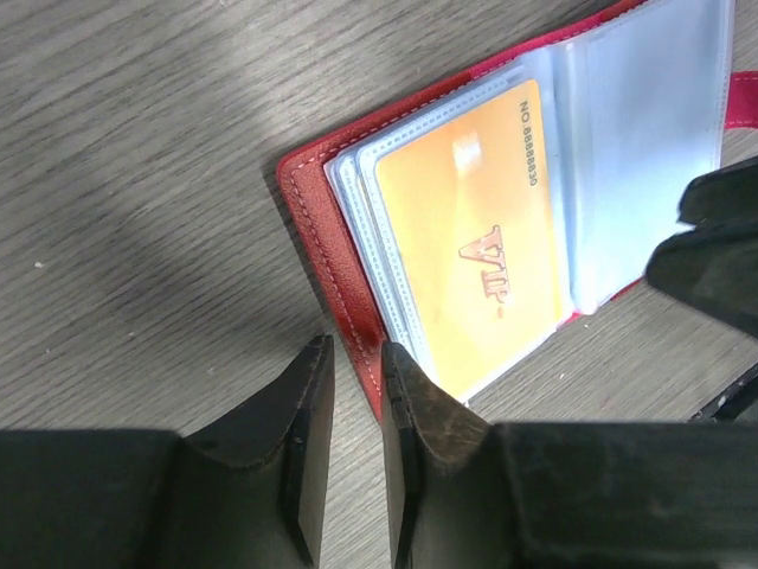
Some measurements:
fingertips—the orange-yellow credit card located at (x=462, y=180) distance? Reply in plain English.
The distance separating the orange-yellow credit card from the fingertips is 56 mm.
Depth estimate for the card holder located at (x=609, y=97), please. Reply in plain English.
The camera is separated from the card holder located at (x=609, y=97) by 149 mm.
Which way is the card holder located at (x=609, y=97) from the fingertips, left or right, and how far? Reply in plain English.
The sideways correction needed to align the end effector with the card holder located at (x=609, y=97) is 75 mm to the right.
